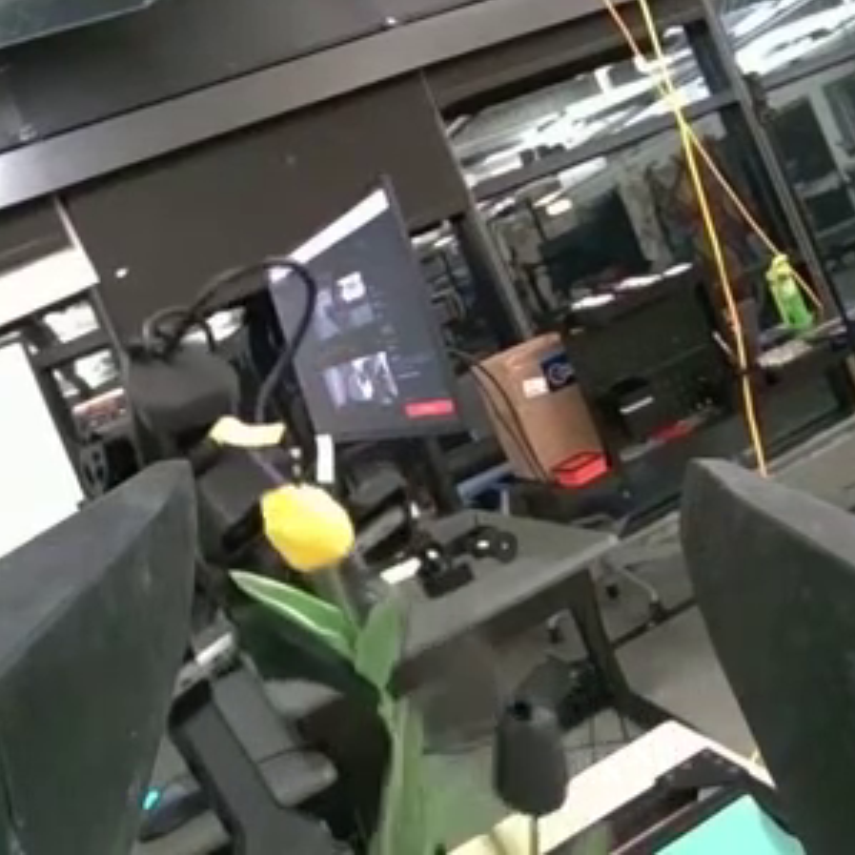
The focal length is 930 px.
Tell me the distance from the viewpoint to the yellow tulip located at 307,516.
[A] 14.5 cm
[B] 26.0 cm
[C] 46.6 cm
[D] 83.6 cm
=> [C] 46.6 cm
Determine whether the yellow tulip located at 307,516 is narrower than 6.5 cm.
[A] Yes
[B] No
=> [A] Yes
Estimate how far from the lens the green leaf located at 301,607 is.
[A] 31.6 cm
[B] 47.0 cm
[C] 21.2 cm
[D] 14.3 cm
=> [B] 47.0 cm
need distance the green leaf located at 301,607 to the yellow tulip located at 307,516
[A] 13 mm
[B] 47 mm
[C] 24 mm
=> [B] 47 mm
